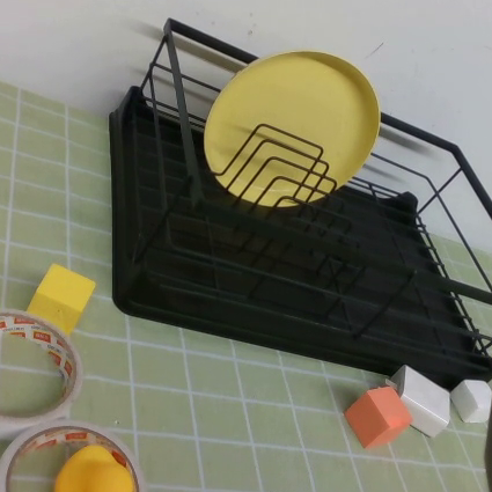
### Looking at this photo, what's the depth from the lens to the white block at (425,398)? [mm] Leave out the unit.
646

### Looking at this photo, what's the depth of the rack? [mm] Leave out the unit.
757

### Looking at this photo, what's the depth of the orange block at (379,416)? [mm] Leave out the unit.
589

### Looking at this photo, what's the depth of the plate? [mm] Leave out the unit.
753

